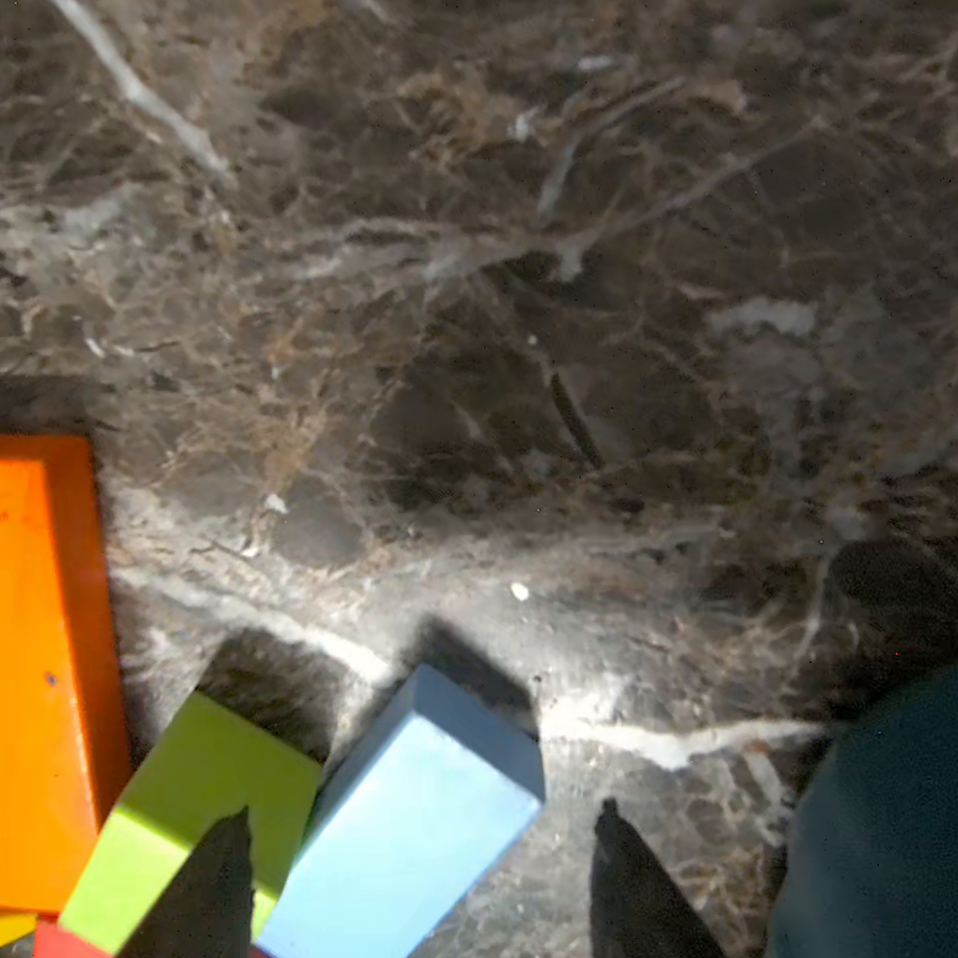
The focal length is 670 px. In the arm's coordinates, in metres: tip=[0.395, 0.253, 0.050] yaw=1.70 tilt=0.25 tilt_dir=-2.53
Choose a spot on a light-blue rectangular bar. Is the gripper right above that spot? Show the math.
Light-blue rectangular bar: at (402, 871)
Where the gripper would land: (432, 755)
Offset right in the image: about -0.005 m
Offset up in the image: about -0.024 m
Image right, in the arm's axes = (cos(yaw), sin(yaw)) = (cos(1.70), sin(1.70)) = (-0.129, 0.992)
Image up, in the arm's axes = (-sin(yaw), cos(yaw)) = (-0.992, -0.129)
Move = offset right * image right + offset up * image up = -0.005 * (-0.129, 0.992) + (-0.024) * (-0.992, -0.129) = (0.024, -0.002) m
Goal = tip + move = (0.395, 0.253) + (0.024, -0.002) = (0.419, 0.251) m
Distance to move = sqrt(0.024^2 + (-0.002)^2) = 0.024 m
Lined up (within 0.02 m)? 0.024 >= 0.02, so no
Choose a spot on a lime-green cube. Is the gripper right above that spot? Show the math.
Lime-green cube: at (191, 804)
Where the gripper would land: (432, 755)
Offset right in the image: about -0.040 m
Offset up in the image: about -0.008 m
Image right, in the arm's axes = (cos(yaw), sin(yaw)) = (cos(1.70), sin(1.70)) = (-0.129, 0.992)
Image up, in the arm's axes = (-sin(yaw), cos(yaw)) = (-0.992, -0.129)
Move = offset right * image right + offset up * image up = -0.040 * (-0.129, 0.992) + (-0.008) * (-0.992, -0.129) = (0.013, -0.039) m
Goal = tip + move = (0.395, 0.253) + (0.013, -0.039) = (0.408, 0.214) m
Distance to move = sqrt(0.013^2 + (-0.039)^2) = 0.041 m
Lined up (within 0.02 m)? 0.041 >= 0.02, so no
